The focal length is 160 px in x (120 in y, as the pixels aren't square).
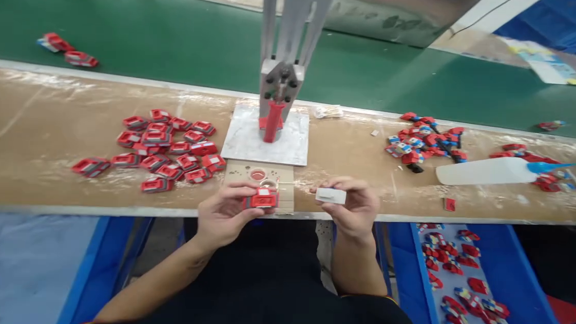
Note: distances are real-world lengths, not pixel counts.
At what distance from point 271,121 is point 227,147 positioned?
0.594 ft

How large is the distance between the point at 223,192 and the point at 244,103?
13.11 inches

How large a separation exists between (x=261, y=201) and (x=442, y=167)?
54.1cm

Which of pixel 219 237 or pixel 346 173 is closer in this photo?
pixel 219 237

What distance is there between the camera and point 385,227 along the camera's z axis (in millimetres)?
604

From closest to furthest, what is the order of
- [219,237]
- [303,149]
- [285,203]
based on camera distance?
[219,237] < [285,203] < [303,149]

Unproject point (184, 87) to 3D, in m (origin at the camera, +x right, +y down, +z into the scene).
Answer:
(-0.280, -0.266, 0.414)

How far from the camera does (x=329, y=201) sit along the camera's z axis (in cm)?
20.2

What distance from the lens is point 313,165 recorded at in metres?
0.411

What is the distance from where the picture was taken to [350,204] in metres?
0.244

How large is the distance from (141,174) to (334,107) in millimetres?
524

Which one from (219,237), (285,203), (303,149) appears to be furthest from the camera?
(303,149)

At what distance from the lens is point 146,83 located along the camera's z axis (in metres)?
0.413

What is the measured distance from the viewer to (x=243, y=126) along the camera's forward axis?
1.280 ft

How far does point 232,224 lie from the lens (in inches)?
8.42

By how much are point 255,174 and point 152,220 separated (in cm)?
42.4

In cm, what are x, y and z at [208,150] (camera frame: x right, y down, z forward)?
(-17.7, -3.4, 35.1)

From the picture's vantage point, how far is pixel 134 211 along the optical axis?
31.5cm

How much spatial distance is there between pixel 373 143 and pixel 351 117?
123 millimetres

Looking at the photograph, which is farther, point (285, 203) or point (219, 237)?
point (285, 203)

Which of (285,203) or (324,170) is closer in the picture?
(285,203)

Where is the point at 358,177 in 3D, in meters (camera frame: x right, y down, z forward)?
(0.185, 0.052, 0.429)

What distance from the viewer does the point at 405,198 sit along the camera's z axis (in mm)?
433
